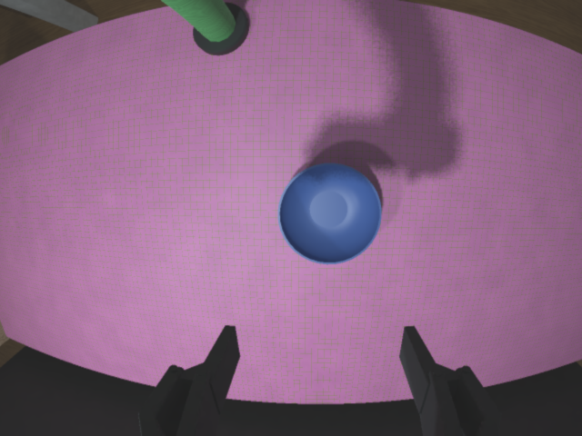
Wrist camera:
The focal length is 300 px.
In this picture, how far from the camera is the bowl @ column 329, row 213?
47.0 centimetres.

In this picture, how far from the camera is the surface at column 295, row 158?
45.9 centimetres.

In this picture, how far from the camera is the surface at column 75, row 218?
51.5 centimetres.

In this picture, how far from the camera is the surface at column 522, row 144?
41.8 centimetres.

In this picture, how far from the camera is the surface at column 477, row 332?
50.6 centimetres.

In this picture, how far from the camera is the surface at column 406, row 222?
46.8 centimetres.

